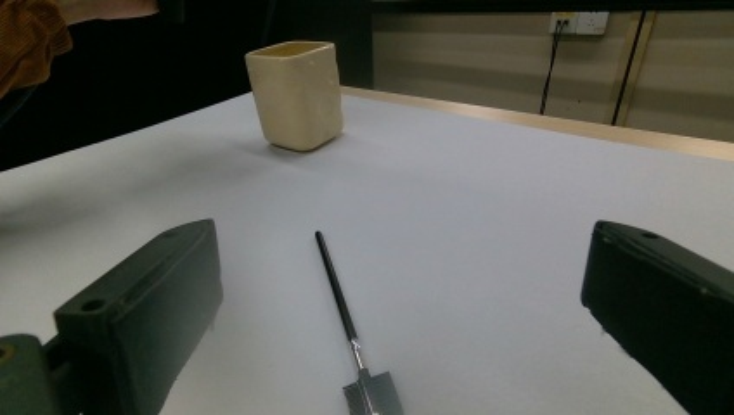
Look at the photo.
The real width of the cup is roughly 0.101 m.
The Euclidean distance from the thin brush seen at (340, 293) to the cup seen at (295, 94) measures 0.244 m.
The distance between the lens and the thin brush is 0.244 m.
